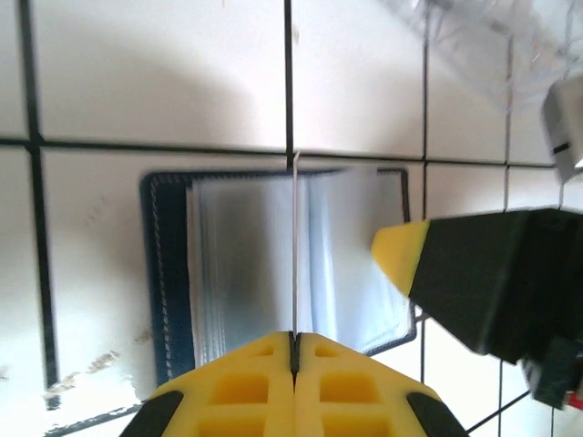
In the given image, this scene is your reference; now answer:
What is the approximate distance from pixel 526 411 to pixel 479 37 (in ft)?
1.03

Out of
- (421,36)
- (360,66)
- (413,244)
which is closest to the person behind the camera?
(413,244)

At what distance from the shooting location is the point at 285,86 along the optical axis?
16.7 cm

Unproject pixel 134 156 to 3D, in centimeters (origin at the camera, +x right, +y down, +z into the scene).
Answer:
(-5.8, -2.4, 13.4)

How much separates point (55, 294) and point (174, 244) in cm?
4.4

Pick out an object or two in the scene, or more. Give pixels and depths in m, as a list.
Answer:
- credit card (294, 246): 0.172 m

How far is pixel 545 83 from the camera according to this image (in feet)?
0.99

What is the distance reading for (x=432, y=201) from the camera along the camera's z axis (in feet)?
0.76

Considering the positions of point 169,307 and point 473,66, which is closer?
point 169,307

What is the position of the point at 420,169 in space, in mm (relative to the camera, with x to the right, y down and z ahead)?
(81, -31, 222)

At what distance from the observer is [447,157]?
0.24 metres

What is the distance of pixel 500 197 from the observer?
0.27 m

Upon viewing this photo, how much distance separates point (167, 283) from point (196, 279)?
0.01m

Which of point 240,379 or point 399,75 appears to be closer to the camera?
point 240,379

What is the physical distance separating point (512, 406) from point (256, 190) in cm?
30.2

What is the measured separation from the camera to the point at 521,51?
0.28 meters

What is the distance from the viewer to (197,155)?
0.481 feet

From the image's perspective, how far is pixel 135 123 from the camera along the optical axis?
0.13 metres
